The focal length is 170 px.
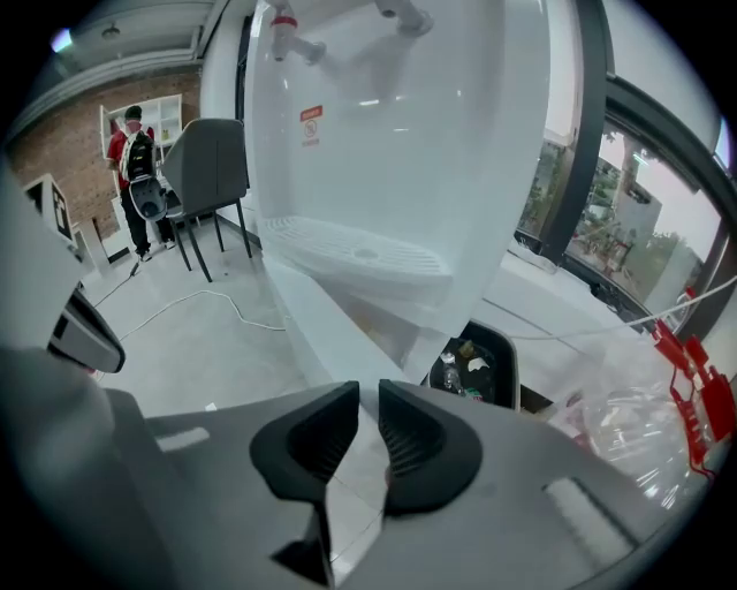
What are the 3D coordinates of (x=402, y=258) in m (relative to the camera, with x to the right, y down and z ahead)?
(0.027, -0.029, 0.134)

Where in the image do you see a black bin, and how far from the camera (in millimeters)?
(477, 368), 378 millimeters

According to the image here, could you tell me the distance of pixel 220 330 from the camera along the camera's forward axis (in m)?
0.583

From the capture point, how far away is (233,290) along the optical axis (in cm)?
77.4

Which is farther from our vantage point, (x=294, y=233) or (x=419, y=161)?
(x=294, y=233)

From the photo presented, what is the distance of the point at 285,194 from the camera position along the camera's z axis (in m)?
0.198

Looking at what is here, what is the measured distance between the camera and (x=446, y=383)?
34.0 centimetres

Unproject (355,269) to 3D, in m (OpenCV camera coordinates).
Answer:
(-0.009, -0.020, 0.129)

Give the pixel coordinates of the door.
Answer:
(306, 318)

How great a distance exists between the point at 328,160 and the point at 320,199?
44mm

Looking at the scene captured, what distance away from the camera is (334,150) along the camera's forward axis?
0.138 m

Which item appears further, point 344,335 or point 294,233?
point 294,233

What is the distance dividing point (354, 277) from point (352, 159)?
11.0 cm

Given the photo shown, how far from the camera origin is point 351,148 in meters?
0.129

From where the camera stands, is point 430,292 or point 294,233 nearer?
point 430,292

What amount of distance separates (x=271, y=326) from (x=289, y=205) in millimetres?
563

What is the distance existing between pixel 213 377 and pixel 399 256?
69.2 centimetres

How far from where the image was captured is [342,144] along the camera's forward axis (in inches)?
5.15

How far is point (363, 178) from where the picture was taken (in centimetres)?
14.0
